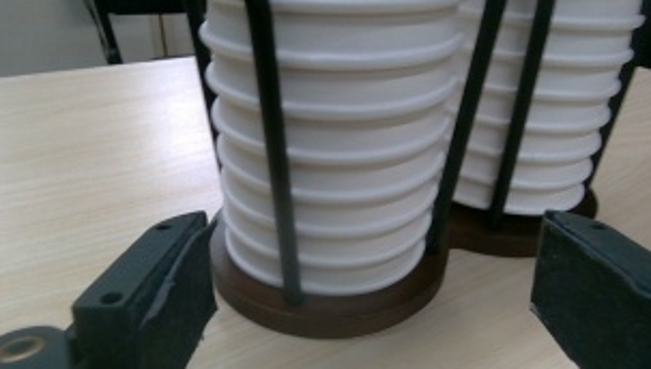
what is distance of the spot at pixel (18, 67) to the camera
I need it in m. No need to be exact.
Around 1.35 meters.
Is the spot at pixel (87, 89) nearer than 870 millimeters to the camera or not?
Yes.
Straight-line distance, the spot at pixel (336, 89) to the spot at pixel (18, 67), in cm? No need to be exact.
Around 153 centimeters.
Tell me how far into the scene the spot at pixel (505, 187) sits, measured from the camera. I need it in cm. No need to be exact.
Around 21 centimeters.
